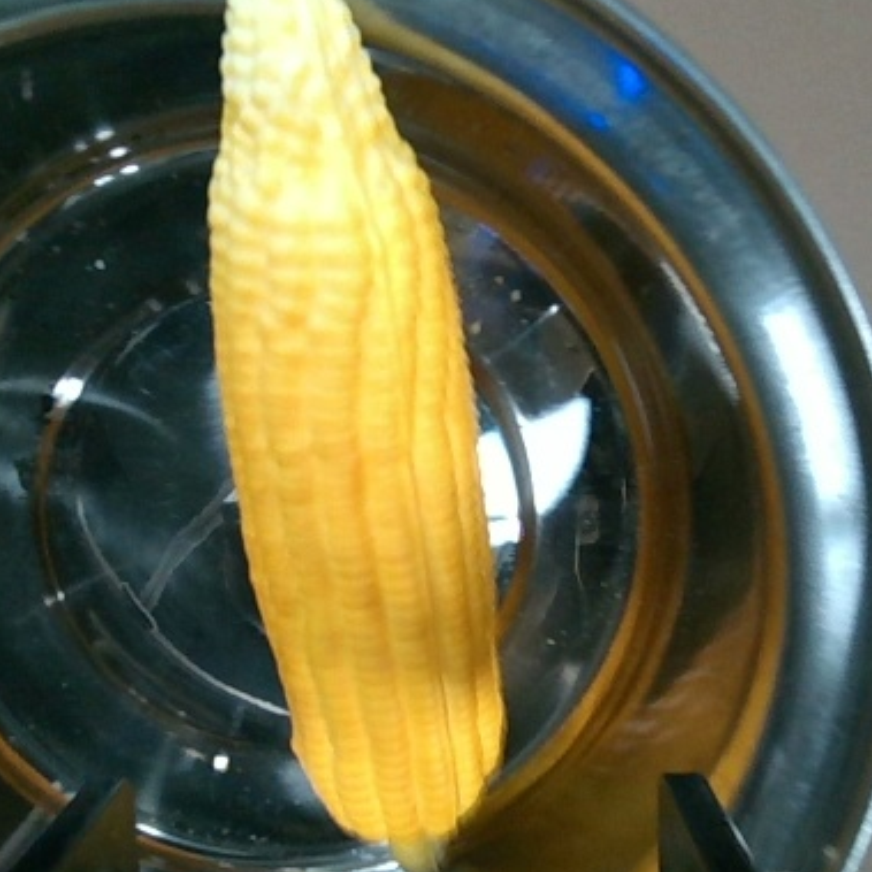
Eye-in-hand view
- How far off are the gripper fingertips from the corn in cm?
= 8.4
